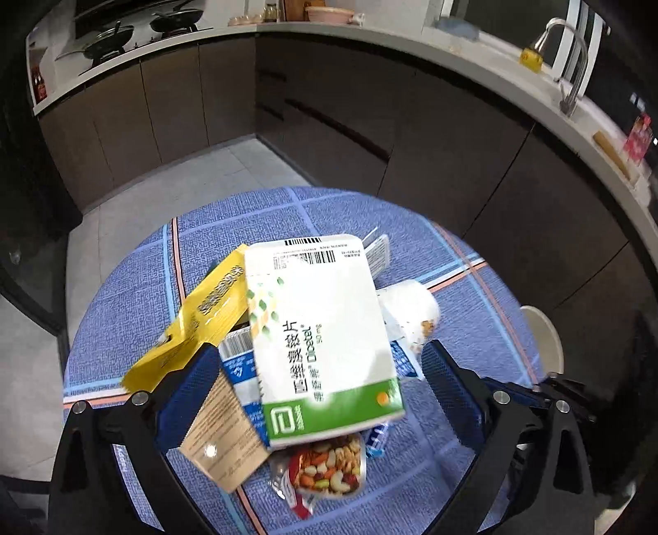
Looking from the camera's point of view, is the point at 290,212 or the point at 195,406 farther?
the point at 290,212

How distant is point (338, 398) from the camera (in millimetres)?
118

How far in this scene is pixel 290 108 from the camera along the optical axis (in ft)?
3.307

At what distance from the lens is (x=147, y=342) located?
0.629 feet

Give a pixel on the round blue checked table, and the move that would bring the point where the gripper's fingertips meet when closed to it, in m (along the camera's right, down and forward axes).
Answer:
(123, 288), offset (-0.219, -0.021, 0.083)

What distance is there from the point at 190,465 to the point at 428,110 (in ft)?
2.656

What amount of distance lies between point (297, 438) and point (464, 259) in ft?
0.946

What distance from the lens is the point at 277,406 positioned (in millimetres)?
113

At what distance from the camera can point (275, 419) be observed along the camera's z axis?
11.0cm

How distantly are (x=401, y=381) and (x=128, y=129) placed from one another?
1516mm

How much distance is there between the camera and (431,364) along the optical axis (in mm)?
97

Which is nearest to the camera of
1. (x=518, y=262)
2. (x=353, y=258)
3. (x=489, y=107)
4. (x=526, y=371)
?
(x=353, y=258)

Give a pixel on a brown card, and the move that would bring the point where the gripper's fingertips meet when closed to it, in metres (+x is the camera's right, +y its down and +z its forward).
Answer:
(222, 436), offset (-0.065, 0.069, 0.000)

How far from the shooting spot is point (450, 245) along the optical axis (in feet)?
0.991

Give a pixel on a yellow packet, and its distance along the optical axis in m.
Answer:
(197, 320), 0.132 m

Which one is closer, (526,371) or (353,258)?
(353,258)

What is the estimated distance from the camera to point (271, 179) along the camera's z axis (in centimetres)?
121.6

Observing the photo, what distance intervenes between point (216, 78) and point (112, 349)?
1.420 meters

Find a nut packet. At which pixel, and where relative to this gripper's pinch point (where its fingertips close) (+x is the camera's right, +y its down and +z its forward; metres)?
[329,465], offset (0.003, 0.076, -0.013)

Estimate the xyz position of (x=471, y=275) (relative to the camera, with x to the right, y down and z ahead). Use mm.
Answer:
(184, -1, 280)

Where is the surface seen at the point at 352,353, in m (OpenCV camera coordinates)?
(0.015, 0.041, 0.130)
